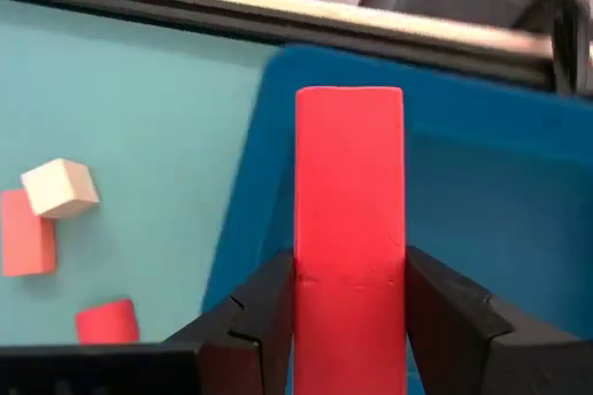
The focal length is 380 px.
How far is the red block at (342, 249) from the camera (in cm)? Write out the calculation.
Actual size ≈ 2.8 cm
Edges: (294, 249), (405, 249)
Apparent size = 405 - 294 = 111 px
Distance from the camera = focal length · actual size / apparent size = 380 · 2.8 / 111 = 9.6 cm
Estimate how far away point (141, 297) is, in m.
0.270
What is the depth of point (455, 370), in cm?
7.2
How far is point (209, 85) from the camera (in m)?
0.283
